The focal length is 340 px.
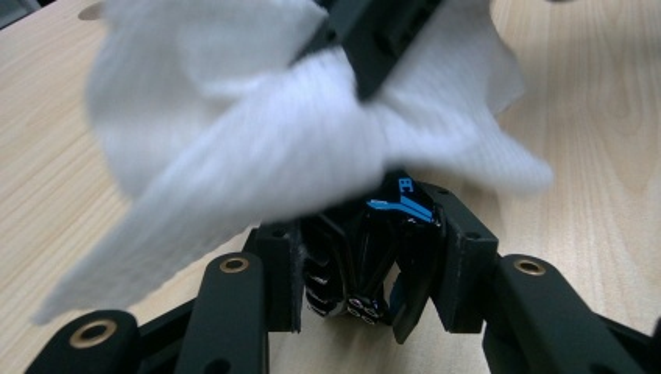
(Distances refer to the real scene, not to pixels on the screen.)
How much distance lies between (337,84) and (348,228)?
34mm

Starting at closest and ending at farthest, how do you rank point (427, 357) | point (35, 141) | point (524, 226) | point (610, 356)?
1. point (610, 356)
2. point (427, 357)
3. point (524, 226)
4. point (35, 141)

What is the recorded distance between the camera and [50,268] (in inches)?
6.17

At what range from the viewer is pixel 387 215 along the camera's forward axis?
8.0 centimetres

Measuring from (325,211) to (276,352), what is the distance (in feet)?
0.23

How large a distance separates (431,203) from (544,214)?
3.70 inches

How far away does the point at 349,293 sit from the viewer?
87 mm

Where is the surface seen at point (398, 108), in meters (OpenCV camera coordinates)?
(0.018, -0.021, 0.089)

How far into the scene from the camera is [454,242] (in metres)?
0.07

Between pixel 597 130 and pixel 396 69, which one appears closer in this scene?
pixel 396 69

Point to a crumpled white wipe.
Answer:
[265,147]

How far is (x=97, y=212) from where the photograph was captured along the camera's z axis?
0.17 meters

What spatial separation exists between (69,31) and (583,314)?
0.43 meters

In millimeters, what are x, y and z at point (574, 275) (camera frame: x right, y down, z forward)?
(94, 34, 130)

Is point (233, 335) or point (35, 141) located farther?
point (35, 141)

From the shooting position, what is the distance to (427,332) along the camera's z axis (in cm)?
12.3

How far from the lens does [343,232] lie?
3.20 inches

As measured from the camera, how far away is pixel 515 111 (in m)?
0.19
